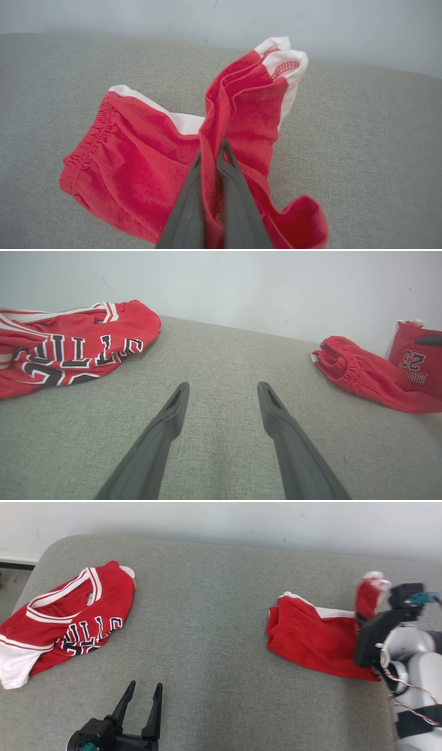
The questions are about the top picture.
Please compute the straight-line distance between the red shorts @ [138, 156] and point [307, 103]. (in m) Roughly is fine. Number only. 0.22
Report the depth value at the red shorts @ [138, 156]. (in m) Roughly is fine. Number only. 0.16
From the camera, how far is point [307, 103]? (in m) Roughly is fine. Number only. 0.23
